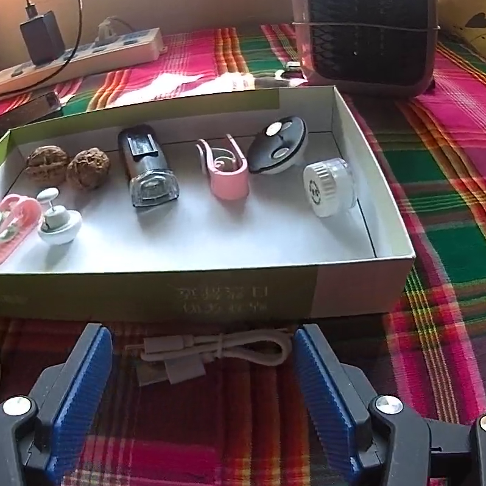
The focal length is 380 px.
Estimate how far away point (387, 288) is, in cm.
13.0
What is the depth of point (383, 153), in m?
0.22
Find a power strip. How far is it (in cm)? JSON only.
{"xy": [139, 46], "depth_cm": 39.7}
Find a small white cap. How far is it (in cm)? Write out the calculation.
Position in the image: (328, 181)
Opposite edges: (323, 161), (336, 213)
Span in the image = √((336 − 323)² + (213 − 161)²) = 54 px
Actual span ≈ 2.6 cm
Distance from the camera = focal length × actual span ÷ span in the image = 380 × 2.6 ÷ 54 = 18.3 cm
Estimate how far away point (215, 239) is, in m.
0.19
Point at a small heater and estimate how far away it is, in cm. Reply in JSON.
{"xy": [365, 19], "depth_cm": 22.5}
